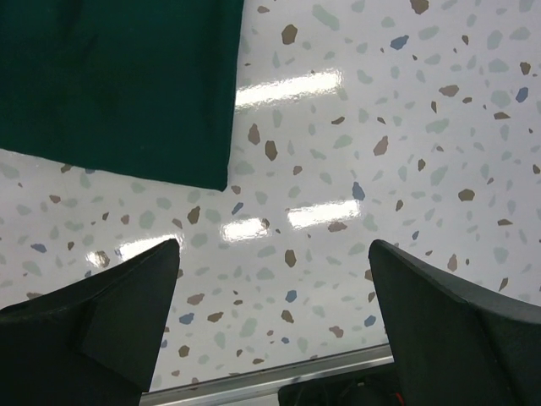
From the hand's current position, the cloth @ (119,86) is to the left.
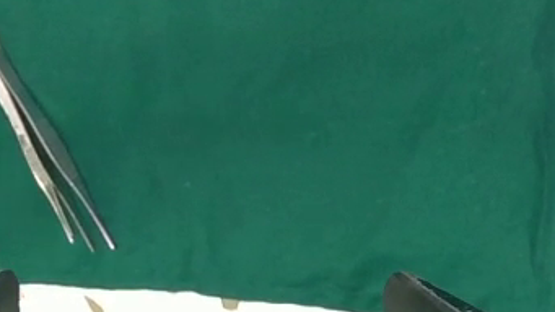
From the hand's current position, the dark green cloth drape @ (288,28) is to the right.
